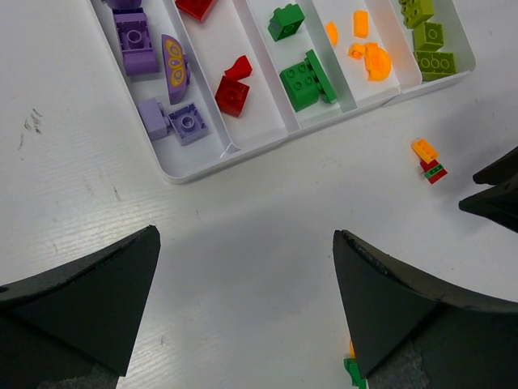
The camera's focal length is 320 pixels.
Q: Is the thin dark green lego near [288, 18] left or right of the robot hand?
a. right
b. left
A: a
Q: Does reaching the white rectangular plastic tray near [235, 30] mean moving the hand left or right?
a. left
b. right
A: a
Q: how far is the orange curved lego near [378, 62] away from the gripper tips
a. 0.367 m
b. 0.047 m
c. 0.185 m
d. 0.094 m
A: a
Q: if the hand moves 0.2 m straight ahead, does it still fall short of the thin dark green lego near [288, 18]
a. Yes
b. No
A: a
Q: What is the remaining forward travel for the fingers to reach the white rectangular plastic tray?
a. 0.309 m
b. 1.218 m
c. 0.156 m
d. 0.614 m
A: a
